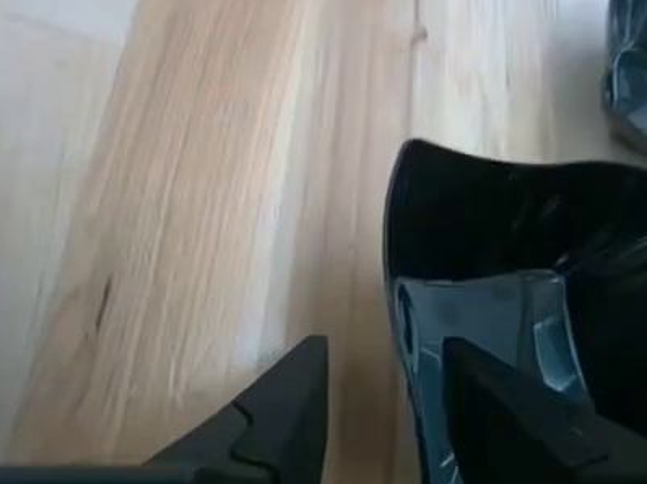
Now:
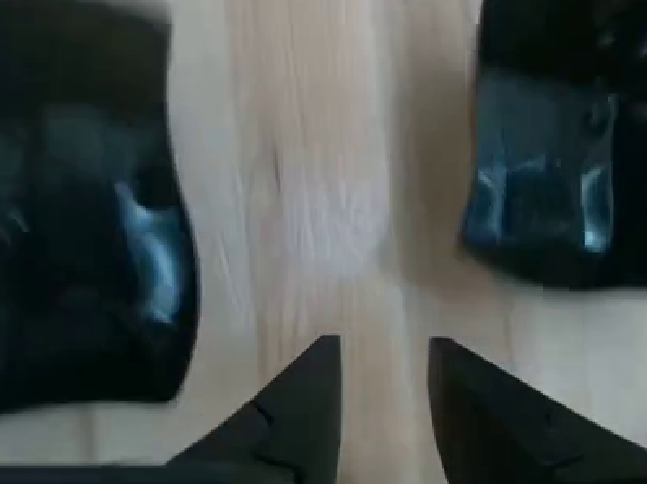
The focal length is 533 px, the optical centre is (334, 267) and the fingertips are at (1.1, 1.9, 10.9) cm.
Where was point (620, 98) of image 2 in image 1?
[568, 278]
